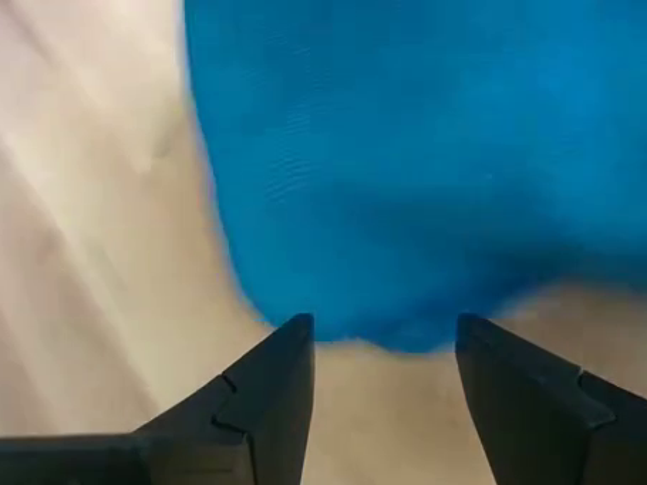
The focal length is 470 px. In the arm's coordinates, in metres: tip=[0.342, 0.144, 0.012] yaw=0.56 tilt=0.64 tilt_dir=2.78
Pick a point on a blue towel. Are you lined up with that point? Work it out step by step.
Blue towel: at (474, 148)
Spot straight below the gripper: (422, 330)
Gap right in the picture ≈ 0.016 m
Gap up in the picture ≈ 0.050 m
Picture right, in the arm's axes = (cos(yaw), sin(yaw)) = (cos(0.56), sin(0.56)) = (0.847, 0.531)
Picture up, in the arm's axes = (-sin(yaw), cos(yaw)) = (-0.531, 0.847)
Move = gap right × picture right + gap up × picture up = 0.016 × (0.847, 0.531) + 0.050 × (-0.531, 0.847) = (-0.013, 0.051) m
Goal = tip + move = (0.342, 0.144) + (-0.013, 0.051) = (0.329, 0.195) m
Distance to move = √((-0.013)² + 0.051²) = 0.053 m
Lined up (within 0.02 m)? 0.053 ≥ 0.02, so no
